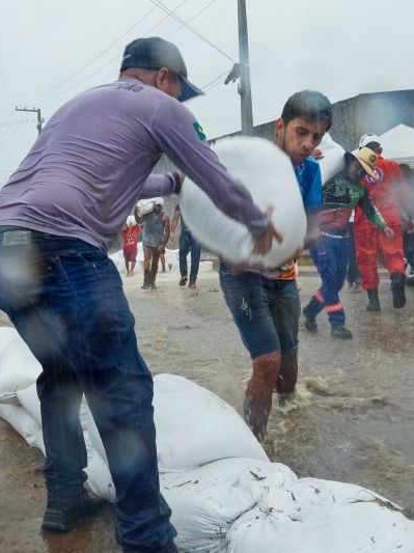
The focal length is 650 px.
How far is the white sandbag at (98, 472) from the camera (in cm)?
211.9
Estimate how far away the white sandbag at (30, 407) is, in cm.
276.2
